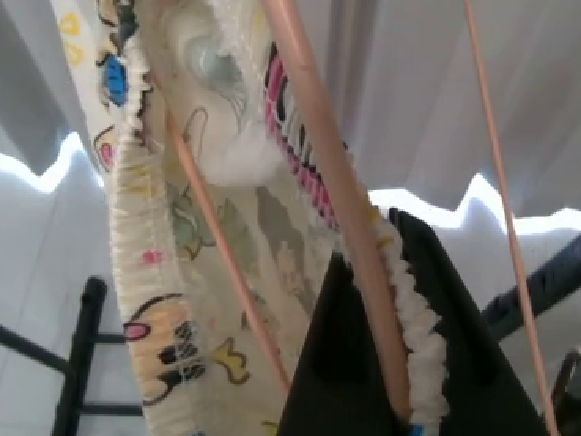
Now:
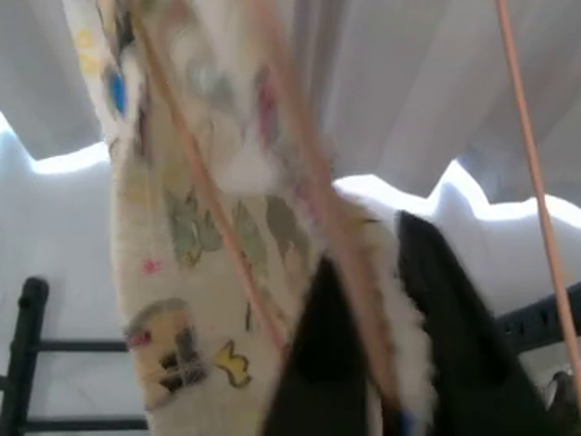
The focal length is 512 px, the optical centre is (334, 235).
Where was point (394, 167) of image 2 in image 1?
[422, 181]
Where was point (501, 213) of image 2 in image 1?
[527, 226]
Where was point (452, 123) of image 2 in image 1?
[474, 136]
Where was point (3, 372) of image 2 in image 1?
[66, 358]
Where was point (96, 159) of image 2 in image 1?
hidden
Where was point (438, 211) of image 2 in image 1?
[466, 224]
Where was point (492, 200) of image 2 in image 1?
[517, 214]
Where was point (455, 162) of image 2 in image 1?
[479, 176]
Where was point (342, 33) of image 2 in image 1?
[370, 52]
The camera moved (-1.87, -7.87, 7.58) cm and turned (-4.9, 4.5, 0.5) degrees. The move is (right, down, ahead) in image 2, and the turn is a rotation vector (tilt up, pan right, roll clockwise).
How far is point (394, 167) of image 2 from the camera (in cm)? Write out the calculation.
In image 1: (422, 181)
Lens distortion: small
Corrected for the turn = (422, 181) rotated by (4.9, -4.5, -0.5) degrees = (381, 136)
Parallax in y = 136 - 167 = -31 px
Pixels from centre = 136 - 235 = -99 px
Depth = (focal length * move down - pixels from centre * move ahead) / parallax = (512 * (-7.87) - (-99) * 7.58) / (-31) = (-4029.44 - (-750.42)) / (-31) = -3279.02 / (-31) = 105.8 cm
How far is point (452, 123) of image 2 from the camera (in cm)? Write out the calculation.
In image 1: (474, 136)
Lens distortion: small
Corrected for the turn = (474, 136) rotated by (4.9, -4.5, -0.5) degrees = (433, 91)
Parallax in y = 91 - 123 = -32 px
Pixels from centre = 91 - 235 = -144 px
Depth = (focal length * move down - pixels from centre * move ahead) / parallax = (512 * (-7.87) - (-144) * 7.58) / (-32) = (-4029.44 - (-1091.52)) / (-32) = -2937.92 / (-32) = 91.8 cm
